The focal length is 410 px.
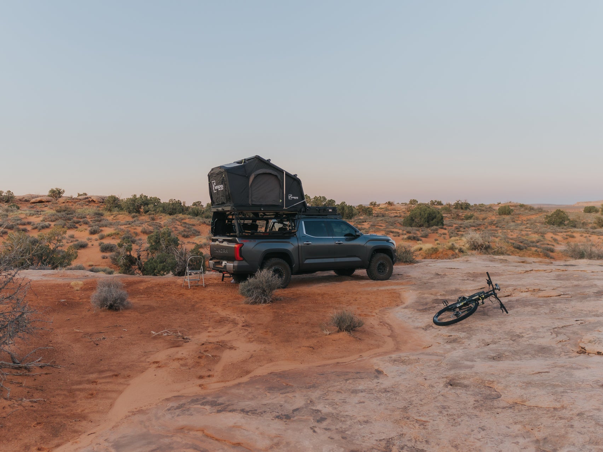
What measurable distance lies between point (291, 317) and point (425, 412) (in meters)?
4.56

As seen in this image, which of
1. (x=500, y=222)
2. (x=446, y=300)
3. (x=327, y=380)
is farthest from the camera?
(x=500, y=222)

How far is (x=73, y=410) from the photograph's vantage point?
4265 mm

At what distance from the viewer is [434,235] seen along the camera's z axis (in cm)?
3345

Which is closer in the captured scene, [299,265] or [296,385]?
[296,385]

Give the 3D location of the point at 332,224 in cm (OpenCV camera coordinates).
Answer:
(93, -4, 1221)

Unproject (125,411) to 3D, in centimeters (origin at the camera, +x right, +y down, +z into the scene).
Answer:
(-185, 196, 427)

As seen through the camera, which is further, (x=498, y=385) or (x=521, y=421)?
(x=498, y=385)

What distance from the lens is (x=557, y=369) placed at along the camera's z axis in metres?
4.75

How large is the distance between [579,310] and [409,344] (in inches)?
142

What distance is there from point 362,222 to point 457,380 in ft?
123

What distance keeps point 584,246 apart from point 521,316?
53.1ft

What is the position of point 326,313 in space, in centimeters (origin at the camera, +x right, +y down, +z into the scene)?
(52, 185, 864)

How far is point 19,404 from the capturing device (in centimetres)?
420

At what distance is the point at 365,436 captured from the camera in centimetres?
347

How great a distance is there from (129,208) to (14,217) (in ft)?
35.4

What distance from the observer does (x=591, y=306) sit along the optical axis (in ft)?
26.2

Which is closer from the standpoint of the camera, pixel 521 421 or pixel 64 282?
pixel 521 421

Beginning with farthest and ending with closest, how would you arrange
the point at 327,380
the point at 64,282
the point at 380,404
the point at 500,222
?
the point at 500,222, the point at 64,282, the point at 327,380, the point at 380,404

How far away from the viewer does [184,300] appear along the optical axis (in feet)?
32.6

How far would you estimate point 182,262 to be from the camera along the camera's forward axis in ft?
47.6

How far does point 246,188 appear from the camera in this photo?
10928 millimetres

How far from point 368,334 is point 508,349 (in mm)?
2214
